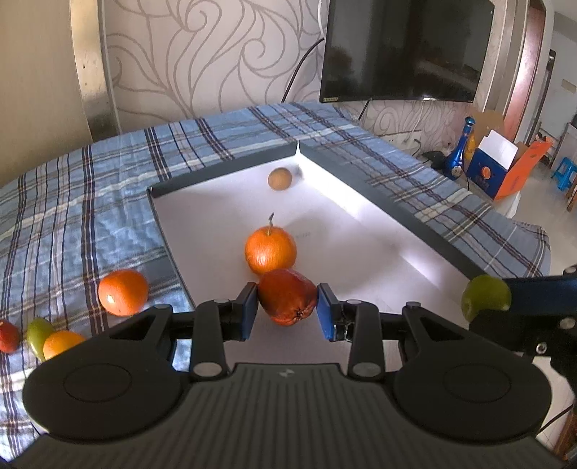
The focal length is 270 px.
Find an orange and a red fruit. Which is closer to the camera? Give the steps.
Orange: at (123, 292), depth ≈ 15.5 cm
Red fruit: at (287, 295), depth ≈ 13.2 cm
Depths: 13.2 < 15.5
Closer to the camera: red fruit
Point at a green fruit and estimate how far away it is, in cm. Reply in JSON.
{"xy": [485, 292], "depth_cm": 9.7}
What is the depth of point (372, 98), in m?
0.661
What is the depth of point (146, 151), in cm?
34.6
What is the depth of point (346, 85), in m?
0.591
